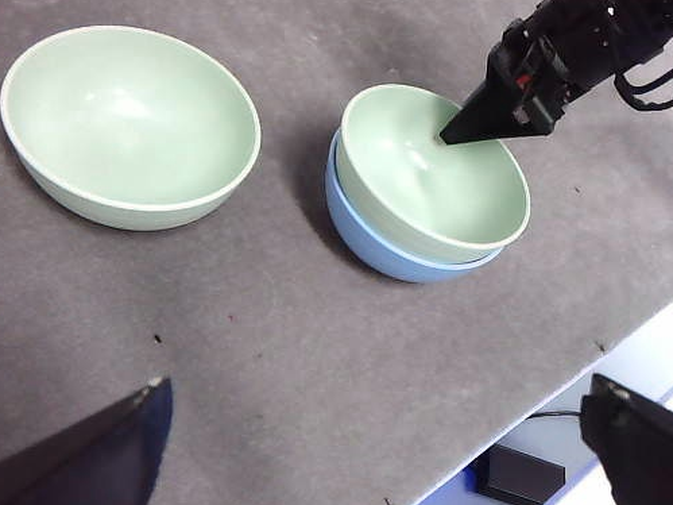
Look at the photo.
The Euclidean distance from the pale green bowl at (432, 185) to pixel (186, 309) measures 209 mm.
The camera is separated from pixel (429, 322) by 418 mm.
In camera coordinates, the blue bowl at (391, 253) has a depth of 373 mm.
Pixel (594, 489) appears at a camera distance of 396 mm.
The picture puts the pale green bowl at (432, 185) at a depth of 467 mm.
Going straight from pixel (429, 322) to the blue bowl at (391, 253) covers 72 mm.
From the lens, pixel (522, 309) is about 452 mm away.
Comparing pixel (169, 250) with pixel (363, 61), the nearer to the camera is pixel (169, 250).
